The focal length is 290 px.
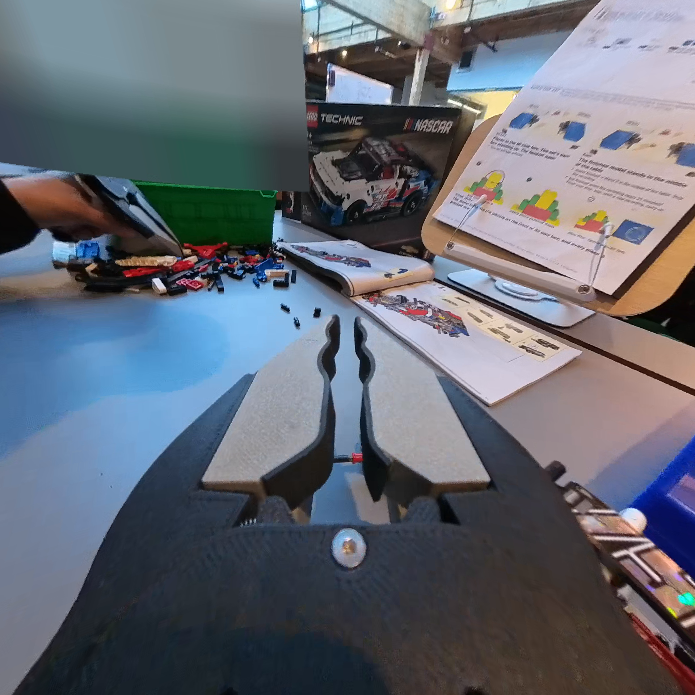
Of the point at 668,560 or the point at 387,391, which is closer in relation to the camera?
the point at 387,391

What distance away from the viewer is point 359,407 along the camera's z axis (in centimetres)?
25.8

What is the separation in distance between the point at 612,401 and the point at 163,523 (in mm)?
401

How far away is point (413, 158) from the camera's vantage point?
1.837ft

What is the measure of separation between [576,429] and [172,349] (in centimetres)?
39.1

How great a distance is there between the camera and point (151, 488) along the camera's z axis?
0.062 metres

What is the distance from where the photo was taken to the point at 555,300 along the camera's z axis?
0.525 metres

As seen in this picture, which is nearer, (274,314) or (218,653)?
(218,653)

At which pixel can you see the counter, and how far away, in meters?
(113,376), 0.253 meters

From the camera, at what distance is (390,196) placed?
61.9cm

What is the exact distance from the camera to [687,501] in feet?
0.523

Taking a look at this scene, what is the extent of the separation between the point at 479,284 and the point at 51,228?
0.665m

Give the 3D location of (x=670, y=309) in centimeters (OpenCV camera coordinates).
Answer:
(174.8, -20.5, 158.0)

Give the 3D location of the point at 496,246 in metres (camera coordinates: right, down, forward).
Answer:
(0.226, -0.153, 0.443)

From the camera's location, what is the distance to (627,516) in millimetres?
133

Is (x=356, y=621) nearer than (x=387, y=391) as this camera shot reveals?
Yes

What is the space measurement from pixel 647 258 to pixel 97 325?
0.634 metres

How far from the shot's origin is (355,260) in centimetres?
54.3
